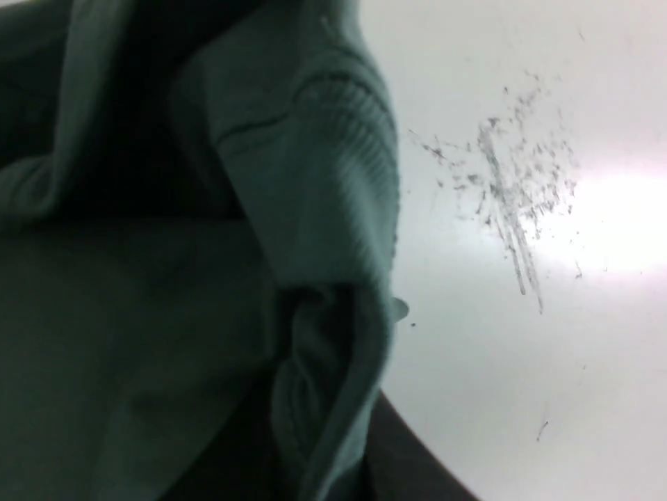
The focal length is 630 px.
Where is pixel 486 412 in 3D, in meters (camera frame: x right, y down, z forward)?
(0.107, 0.114, 0.446)

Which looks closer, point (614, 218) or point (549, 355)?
point (549, 355)

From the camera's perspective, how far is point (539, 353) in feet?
1.560

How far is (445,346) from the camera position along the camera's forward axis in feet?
1.423

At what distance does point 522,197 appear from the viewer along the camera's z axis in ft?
1.575

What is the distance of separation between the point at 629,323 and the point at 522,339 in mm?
117

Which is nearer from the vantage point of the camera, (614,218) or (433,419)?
(433,419)

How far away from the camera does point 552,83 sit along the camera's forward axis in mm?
507

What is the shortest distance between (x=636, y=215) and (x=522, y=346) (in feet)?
0.554

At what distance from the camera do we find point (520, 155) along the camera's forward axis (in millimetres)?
483

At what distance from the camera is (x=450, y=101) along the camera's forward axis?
0.455 m

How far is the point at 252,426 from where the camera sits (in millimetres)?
91

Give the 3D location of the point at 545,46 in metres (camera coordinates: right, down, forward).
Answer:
(0.165, -0.159, 0.506)

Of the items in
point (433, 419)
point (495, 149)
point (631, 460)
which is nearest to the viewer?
point (433, 419)

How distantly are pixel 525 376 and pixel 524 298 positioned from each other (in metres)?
0.056

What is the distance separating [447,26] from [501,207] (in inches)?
5.36

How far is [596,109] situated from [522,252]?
0.486 ft

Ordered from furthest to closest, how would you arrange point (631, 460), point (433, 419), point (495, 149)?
point (631, 460) > point (495, 149) > point (433, 419)

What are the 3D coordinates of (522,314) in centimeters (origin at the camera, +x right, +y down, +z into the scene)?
(13.8, 4.7, 47.0)

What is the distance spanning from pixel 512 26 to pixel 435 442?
0.314 metres

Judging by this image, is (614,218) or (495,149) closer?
(495,149)

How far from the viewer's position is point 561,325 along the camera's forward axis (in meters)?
0.489

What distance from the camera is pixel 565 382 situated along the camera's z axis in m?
0.486
